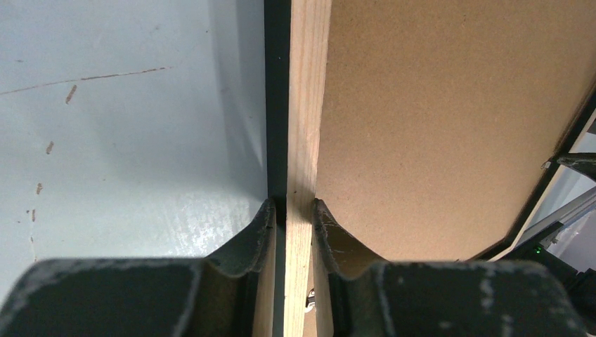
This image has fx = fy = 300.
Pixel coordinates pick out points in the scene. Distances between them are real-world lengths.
Judging from the image, how far is the spot at (469, 95) from the spot at (78, 84)? Tell me briefly.

Best guess: 19.8 cm.

Please report the distance between the lens and the spot at (469, 95). Tell me briefly.

Close to 18.6 cm.

please estimate depth for the spot at (78, 84)
Tell me briefly.

It's roughly 9.1 cm from the lens.

Need to know the nearer one: the spot at (253, 152) or the spot at (284, 42). Tell me briefly.

The spot at (284, 42) is nearer.

